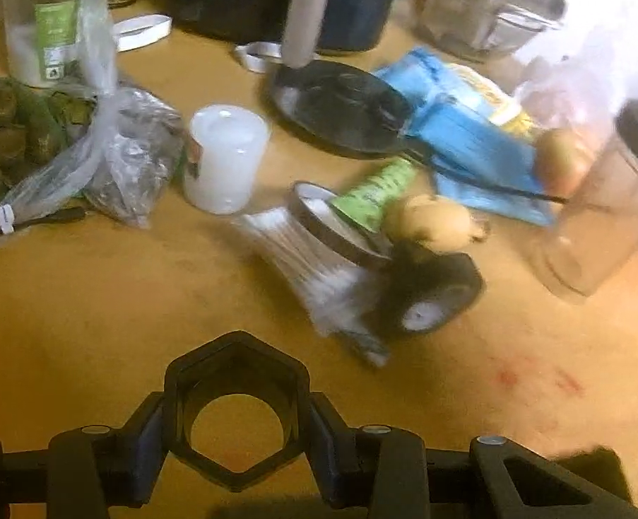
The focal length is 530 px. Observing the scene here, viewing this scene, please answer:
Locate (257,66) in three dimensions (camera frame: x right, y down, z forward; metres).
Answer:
(-0.054, -0.185, 0.480)

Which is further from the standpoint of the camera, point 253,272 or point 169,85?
point 169,85

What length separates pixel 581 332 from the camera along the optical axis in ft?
1.30

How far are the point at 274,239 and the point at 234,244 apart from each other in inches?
1.61

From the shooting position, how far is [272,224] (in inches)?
12.51

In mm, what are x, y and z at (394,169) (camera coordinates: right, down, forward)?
(60, -70, 407)

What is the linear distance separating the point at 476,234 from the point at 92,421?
1.048 feet

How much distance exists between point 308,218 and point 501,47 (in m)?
0.47

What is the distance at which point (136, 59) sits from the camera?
1.483 ft

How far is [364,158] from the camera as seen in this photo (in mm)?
442

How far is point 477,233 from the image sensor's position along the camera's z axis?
422 millimetres

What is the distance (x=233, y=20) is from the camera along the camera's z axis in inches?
19.15

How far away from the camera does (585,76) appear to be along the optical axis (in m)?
0.50

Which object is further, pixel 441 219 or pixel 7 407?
pixel 441 219

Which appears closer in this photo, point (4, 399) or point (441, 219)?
point (4, 399)

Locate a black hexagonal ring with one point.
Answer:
[237,412]

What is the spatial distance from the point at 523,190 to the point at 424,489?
0.42 metres

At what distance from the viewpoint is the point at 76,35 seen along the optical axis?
0.35m
